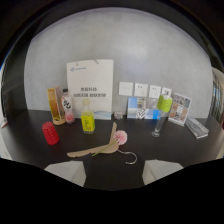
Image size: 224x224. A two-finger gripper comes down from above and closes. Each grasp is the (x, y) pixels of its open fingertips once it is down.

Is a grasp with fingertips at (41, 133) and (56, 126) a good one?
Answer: Yes

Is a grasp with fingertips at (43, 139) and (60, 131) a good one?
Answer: No

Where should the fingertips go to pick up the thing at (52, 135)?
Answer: [[41, 134], [56, 127]]

